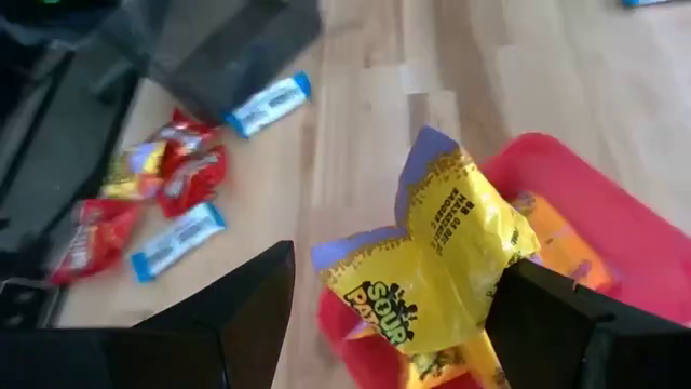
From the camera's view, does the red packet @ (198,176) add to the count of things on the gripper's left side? yes
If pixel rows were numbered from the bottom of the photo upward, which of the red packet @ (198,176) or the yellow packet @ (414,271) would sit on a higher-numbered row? the red packet
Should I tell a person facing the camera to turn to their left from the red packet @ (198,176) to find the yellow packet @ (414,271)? yes
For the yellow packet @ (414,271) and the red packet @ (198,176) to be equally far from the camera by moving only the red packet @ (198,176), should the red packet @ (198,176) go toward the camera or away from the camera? toward the camera
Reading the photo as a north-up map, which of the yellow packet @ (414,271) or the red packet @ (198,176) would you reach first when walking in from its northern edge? the red packet
